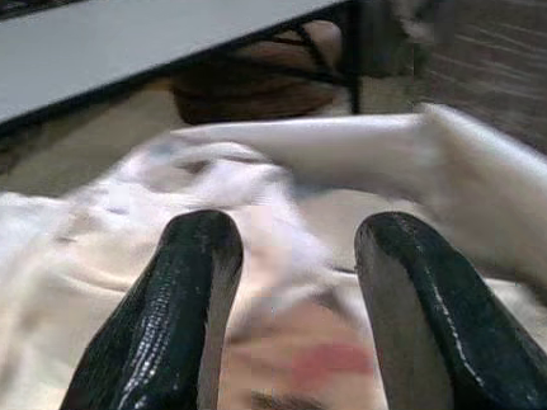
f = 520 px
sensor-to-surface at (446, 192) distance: 0.361 m
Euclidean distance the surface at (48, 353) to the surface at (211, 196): 0.161 m
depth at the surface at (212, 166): 0.403 m
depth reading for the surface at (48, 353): 0.259 m
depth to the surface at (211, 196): 0.380 m
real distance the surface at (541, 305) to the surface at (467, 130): 0.114 m
